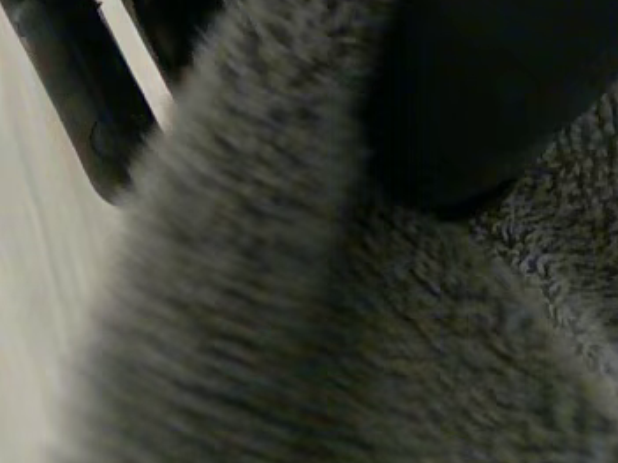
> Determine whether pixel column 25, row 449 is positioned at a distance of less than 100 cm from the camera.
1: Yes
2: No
1
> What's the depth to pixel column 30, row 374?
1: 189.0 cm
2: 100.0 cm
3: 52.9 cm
3
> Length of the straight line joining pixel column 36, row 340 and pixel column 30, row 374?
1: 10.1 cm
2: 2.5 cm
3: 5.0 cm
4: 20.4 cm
2
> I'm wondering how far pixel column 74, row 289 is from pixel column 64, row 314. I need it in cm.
2.0 cm
